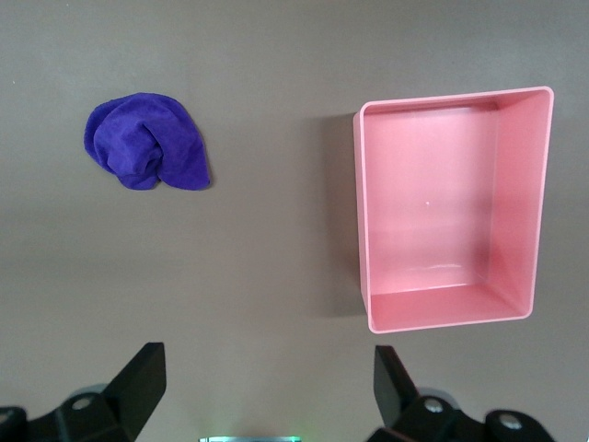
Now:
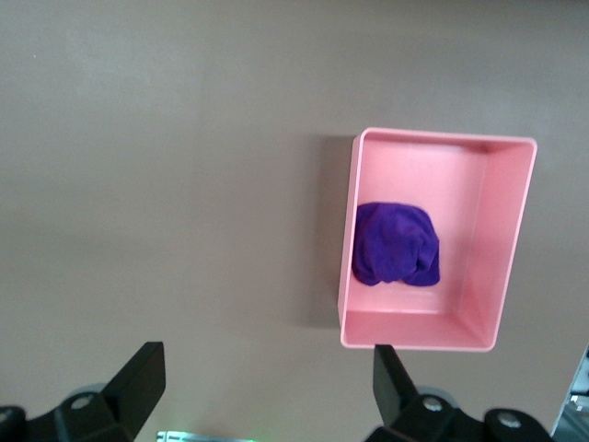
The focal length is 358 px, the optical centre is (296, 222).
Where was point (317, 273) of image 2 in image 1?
[336, 261]
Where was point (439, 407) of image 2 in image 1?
on the gripper
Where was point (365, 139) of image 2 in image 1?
[365, 114]
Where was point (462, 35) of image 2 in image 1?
out of view
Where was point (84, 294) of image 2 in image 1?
[104, 314]
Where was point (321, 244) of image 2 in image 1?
[335, 231]
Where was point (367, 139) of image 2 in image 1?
[367, 114]
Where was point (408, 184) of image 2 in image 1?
[417, 155]
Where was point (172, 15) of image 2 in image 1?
[145, 15]
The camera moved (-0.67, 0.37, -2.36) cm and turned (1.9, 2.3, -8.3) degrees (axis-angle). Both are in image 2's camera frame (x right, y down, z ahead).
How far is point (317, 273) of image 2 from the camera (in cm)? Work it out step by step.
Same point in image 1: (336, 261)
Lens distortion: small
Without the rotation = (336, 261) rotated by (-1.9, -2.3, 8.3) degrees = (315, 277)
Shift in y = 277 − 273 = 4 px, too small to triangulate
Depth ≈ 61.4 cm
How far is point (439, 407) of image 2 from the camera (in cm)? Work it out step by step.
Same point in image 1: it moves with the camera, so can't triangulate
Depth ≈ 10.2 cm
